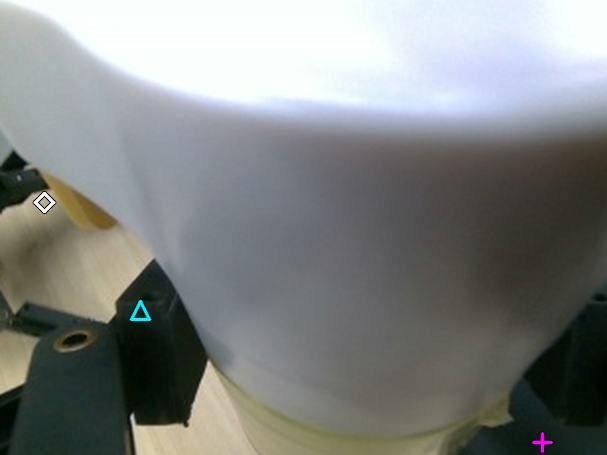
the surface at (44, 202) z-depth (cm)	33.8
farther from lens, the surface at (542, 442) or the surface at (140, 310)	surface at (542, 442)
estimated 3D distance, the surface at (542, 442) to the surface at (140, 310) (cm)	22.9
